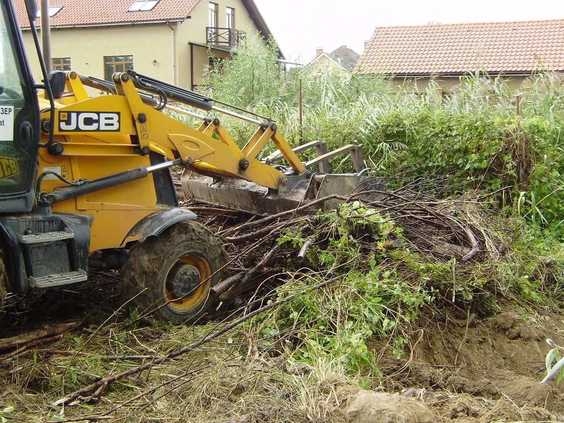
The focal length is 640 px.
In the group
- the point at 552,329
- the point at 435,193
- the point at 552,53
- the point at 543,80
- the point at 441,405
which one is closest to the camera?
the point at 441,405

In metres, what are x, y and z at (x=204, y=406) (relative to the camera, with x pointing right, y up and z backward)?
(-0.43, -1.09, -3.54)

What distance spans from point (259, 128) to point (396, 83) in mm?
18112

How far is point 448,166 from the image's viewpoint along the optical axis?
858 centimetres

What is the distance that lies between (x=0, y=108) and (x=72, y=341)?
171cm

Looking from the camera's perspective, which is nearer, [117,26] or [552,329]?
[552,329]

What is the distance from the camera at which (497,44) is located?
25437 millimetres

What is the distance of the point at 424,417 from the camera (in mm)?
3100

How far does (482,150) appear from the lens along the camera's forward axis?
8.22m

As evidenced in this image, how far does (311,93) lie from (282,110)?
4.45 meters

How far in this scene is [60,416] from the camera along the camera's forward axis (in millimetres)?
3587

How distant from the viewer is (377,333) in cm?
449

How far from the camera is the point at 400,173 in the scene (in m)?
8.16

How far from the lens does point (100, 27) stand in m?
30.4

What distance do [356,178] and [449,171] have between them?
2277mm

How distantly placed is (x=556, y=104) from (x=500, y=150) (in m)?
2.02

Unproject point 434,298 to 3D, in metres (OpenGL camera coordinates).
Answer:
(1.15, -0.66, -4.77)

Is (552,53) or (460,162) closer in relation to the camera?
(460,162)

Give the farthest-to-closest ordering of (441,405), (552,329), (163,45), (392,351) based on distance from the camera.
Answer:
(163,45), (552,329), (392,351), (441,405)

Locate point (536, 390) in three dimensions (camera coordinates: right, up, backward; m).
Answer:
(1.60, -1.12, -3.99)

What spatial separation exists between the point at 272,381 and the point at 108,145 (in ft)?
7.91

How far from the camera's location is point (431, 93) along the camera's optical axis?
34.5ft

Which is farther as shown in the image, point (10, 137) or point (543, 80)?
point (543, 80)
